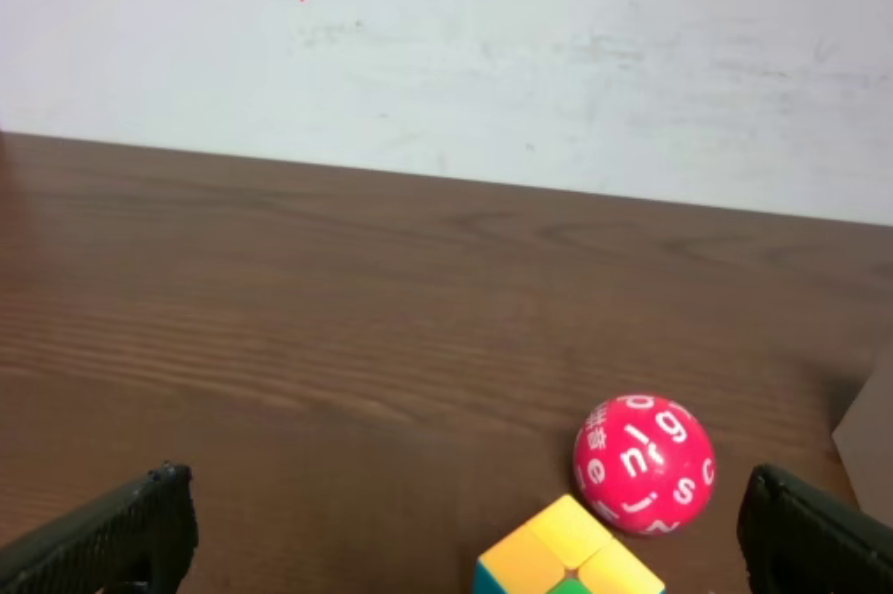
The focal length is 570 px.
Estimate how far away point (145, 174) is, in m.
0.571
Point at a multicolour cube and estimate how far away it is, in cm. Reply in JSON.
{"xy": [558, 566], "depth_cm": 20.7}
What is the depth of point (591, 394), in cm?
35.6
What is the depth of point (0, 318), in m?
0.372
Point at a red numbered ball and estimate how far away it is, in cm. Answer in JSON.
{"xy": [644, 450], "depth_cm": 24.6}
